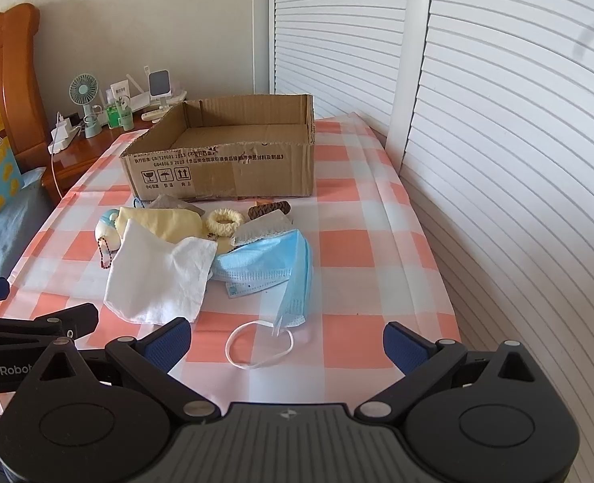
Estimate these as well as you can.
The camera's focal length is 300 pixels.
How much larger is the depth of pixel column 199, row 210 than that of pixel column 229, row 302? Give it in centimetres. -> 8.9 cm
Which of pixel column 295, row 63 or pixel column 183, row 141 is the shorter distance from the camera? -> Pixel column 183, row 141
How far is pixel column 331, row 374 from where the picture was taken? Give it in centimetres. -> 21.5 cm
